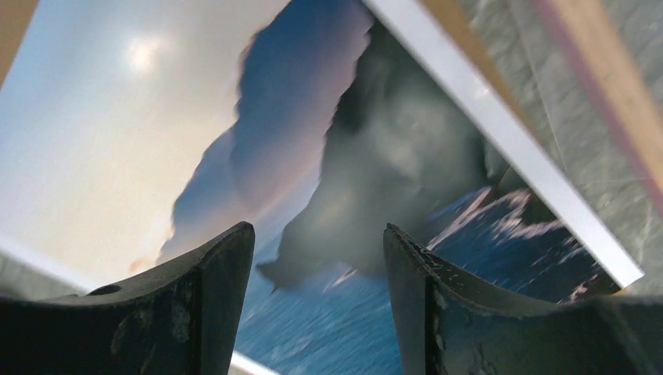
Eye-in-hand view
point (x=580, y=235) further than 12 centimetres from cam yes
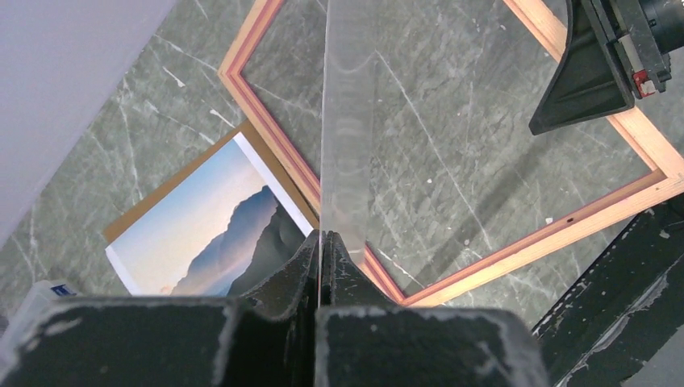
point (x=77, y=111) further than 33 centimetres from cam yes
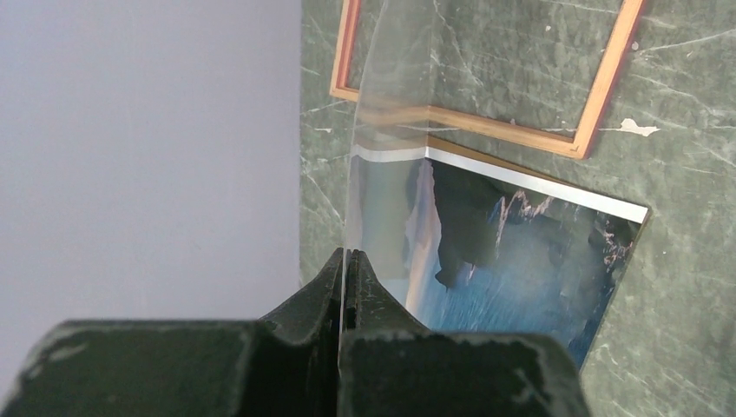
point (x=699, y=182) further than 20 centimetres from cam yes
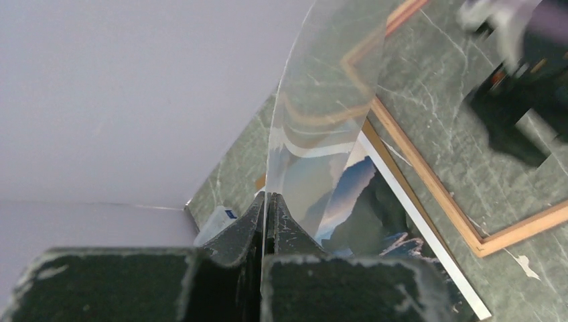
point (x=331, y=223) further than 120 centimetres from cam no
